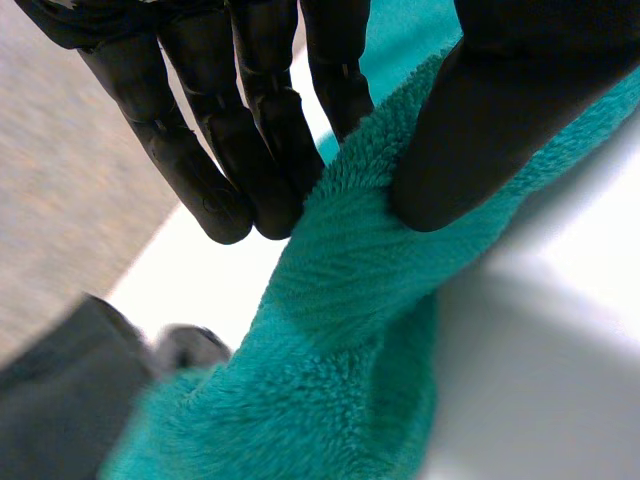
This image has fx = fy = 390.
[request] Give me the range from the camera to the spot at (177, 211). A rough figure will do.
[reply] Around 63 cm
[request] Give me the range from the camera to the spot at (62, 371). A rough figure will do.
[reply] Around 29 cm
[request] Give me the range from the camera to the spot at (90, 364). A rough figure will do.
[reply] Around 28 cm
